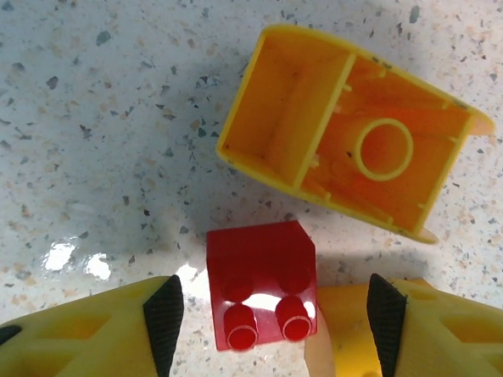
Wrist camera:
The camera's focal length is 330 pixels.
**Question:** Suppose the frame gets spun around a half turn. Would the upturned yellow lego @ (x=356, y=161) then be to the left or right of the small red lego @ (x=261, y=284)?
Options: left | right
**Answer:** left

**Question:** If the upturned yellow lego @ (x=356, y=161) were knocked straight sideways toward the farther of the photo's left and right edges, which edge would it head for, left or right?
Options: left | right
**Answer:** left

